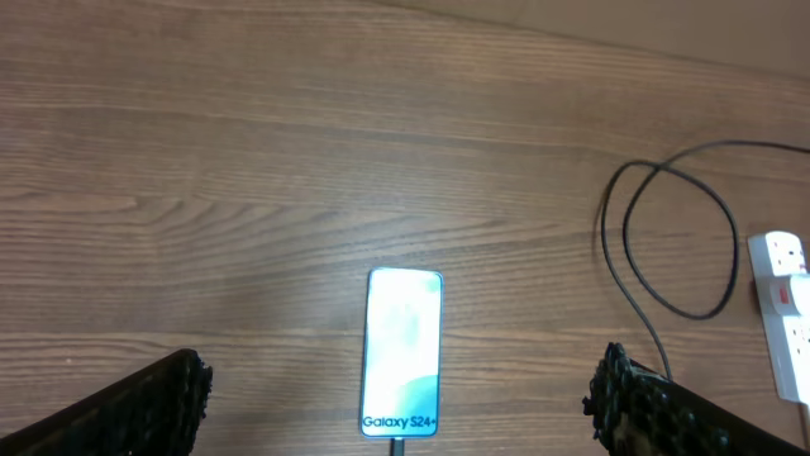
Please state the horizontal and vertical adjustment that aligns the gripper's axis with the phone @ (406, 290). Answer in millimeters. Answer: right 1 mm, down 167 mm
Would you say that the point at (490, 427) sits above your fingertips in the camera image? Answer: no
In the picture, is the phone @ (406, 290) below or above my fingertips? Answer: above
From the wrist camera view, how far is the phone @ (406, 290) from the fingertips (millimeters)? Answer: about 323 mm
